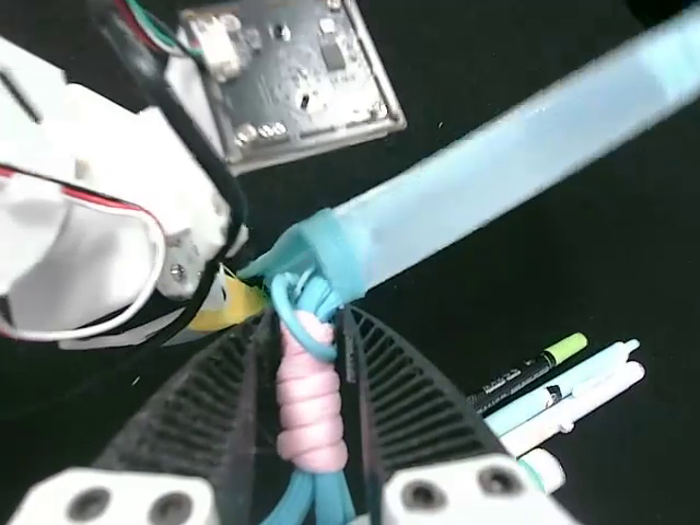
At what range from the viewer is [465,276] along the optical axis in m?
0.272

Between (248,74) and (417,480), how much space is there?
243 mm

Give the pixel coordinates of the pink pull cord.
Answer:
(310,406)

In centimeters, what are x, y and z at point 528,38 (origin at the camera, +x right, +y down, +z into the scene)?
(12.2, -14.3, 32.9)

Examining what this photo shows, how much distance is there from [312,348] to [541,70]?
281 mm

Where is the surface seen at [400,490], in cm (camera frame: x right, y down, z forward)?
(0.9, 3.6, 7.6)

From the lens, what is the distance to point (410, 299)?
260mm

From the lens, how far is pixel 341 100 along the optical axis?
0.281m

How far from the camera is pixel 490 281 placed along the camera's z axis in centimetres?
27.5

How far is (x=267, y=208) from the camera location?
254 mm

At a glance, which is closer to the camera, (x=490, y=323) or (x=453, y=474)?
(x=453, y=474)

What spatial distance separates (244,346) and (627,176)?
0.297 meters

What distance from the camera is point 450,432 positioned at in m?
0.089

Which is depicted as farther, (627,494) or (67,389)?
(627,494)

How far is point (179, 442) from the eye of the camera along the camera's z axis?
86mm

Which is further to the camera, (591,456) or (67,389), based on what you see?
(591,456)

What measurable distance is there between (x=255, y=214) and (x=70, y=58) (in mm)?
119

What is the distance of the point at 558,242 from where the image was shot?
29.2 cm
